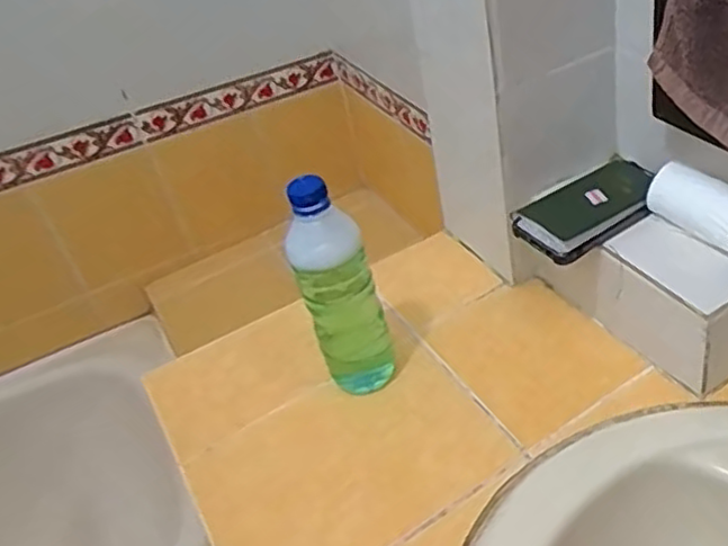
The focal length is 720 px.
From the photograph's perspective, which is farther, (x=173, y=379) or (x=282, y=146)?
(x=282, y=146)

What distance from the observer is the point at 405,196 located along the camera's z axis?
1723 millimetres

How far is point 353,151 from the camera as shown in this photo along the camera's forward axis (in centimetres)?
166.8

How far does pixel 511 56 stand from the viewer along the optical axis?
0.659 meters

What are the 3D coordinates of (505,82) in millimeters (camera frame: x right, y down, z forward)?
(135, -182, 670)

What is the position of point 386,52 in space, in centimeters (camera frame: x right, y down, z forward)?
(5.7, -51.8, 170.2)

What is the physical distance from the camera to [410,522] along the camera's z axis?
2.040 ft

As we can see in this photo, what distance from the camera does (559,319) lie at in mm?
767

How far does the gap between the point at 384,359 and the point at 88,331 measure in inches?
44.74

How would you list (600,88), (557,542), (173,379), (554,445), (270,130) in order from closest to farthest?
1. (557,542)
2. (554,445)
3. (600,88)
4. (173,379)
5. (270,130)

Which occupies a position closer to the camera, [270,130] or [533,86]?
[533,86]

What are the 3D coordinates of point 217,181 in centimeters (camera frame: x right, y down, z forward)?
(-29.8, -19.9, 166.5)

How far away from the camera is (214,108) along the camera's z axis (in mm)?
1587

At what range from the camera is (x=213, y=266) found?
68.40 inches

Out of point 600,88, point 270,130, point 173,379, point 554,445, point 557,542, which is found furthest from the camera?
point 270,130

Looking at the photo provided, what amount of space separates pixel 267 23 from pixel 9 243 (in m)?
0.660

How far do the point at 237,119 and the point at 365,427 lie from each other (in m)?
1.051

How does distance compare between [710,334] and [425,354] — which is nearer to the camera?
[710,334]

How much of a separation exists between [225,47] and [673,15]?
42.57 inches

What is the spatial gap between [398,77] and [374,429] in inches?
48.47

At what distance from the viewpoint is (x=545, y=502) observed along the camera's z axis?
2.011ft

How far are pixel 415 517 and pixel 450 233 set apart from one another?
398 millimetres

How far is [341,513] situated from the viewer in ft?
2.135
